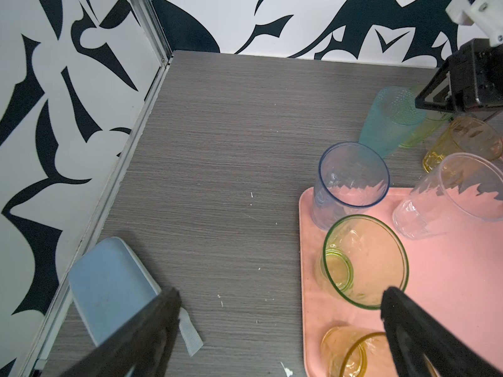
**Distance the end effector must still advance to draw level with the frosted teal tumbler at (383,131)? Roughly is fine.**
About 11 in.

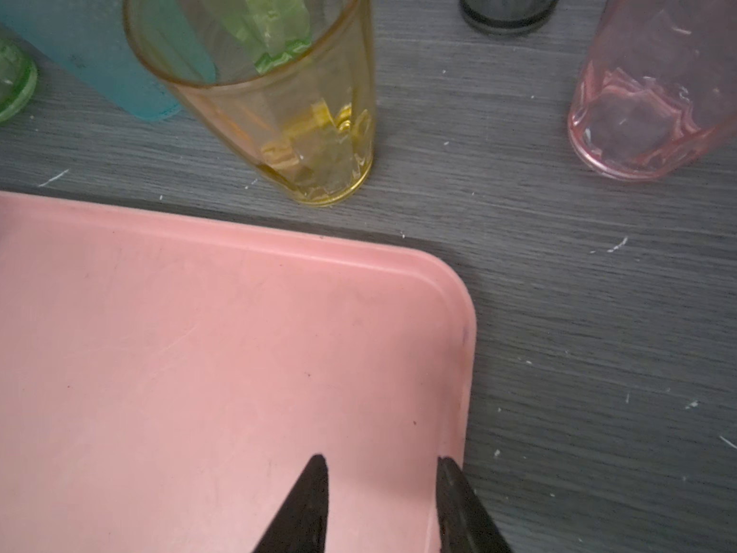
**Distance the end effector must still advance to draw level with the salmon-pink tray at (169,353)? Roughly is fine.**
About 3 in.

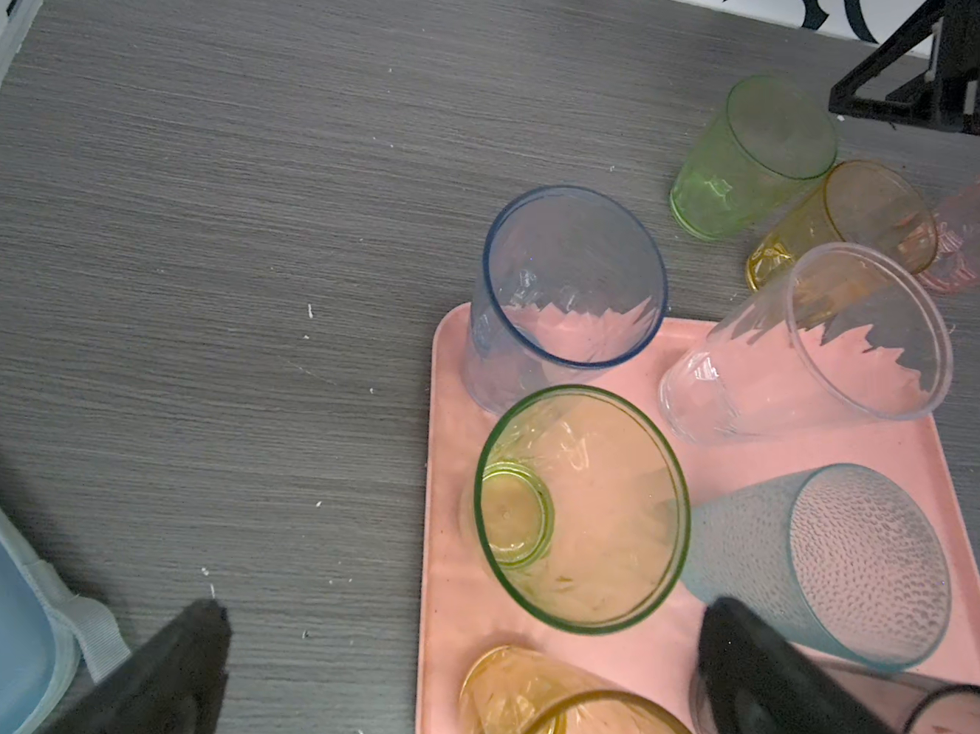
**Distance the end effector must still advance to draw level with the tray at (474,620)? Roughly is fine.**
About 5 in.

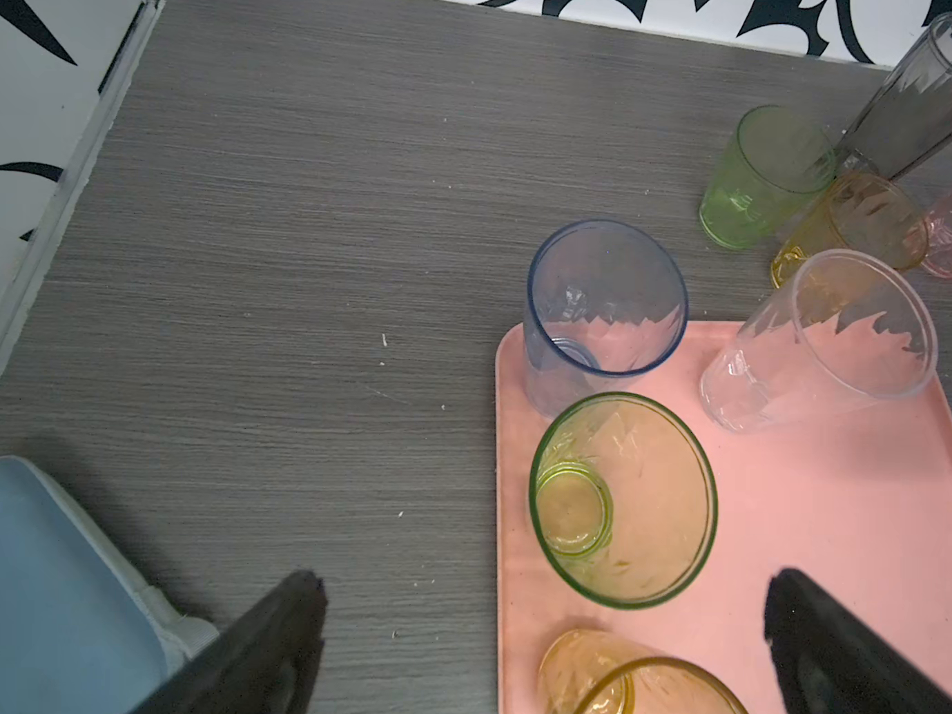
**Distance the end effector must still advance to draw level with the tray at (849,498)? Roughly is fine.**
About 8 in.

